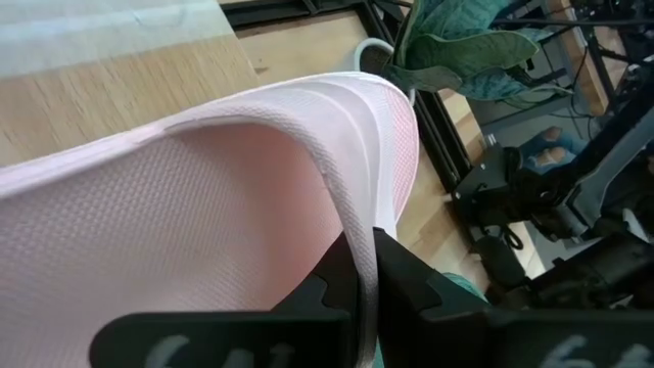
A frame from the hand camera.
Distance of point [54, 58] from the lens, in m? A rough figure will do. 0.13 m, roughly.
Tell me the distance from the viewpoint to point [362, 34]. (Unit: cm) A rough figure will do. 47 cm, roughly.
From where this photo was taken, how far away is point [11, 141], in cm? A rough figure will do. Maybe 11 cm.
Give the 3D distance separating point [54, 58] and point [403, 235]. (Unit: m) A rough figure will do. My estimate is 0.39 m.
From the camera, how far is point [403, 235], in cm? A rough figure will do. It's roughly 44 cm from the lens.
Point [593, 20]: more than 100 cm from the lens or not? yep
